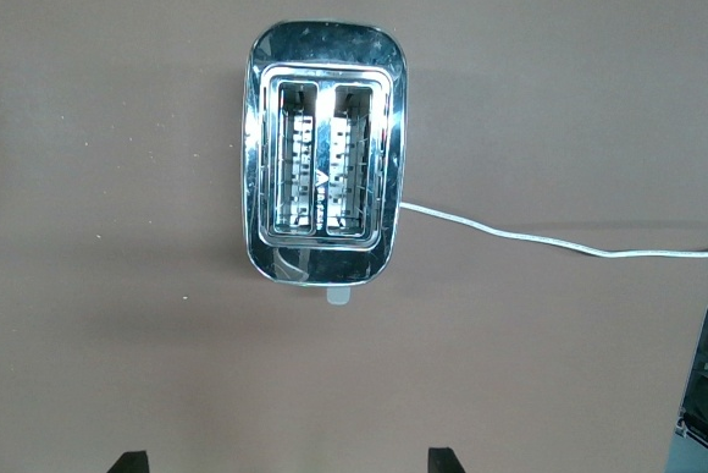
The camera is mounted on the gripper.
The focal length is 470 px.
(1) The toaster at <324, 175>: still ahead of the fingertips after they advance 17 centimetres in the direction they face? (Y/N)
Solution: Y
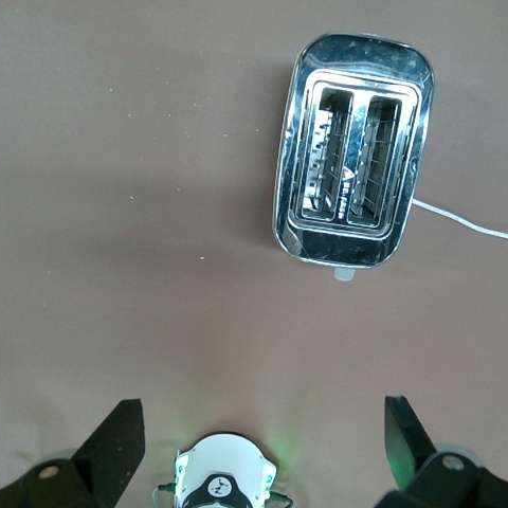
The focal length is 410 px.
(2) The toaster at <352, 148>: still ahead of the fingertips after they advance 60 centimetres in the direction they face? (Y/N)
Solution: N
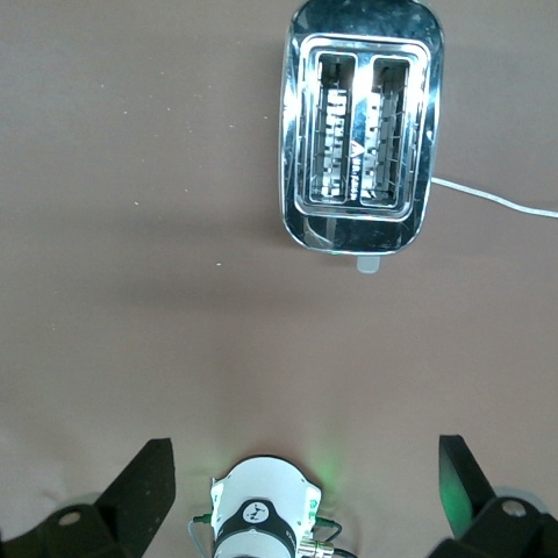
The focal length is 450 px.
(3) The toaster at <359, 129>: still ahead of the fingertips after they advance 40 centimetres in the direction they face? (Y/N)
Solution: N
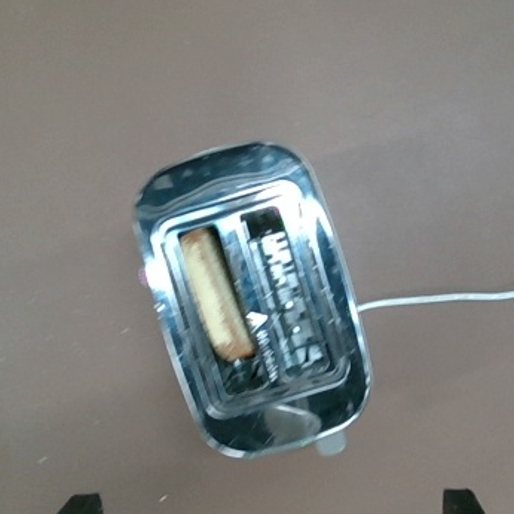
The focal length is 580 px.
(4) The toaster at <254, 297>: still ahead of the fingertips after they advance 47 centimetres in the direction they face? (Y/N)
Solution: N
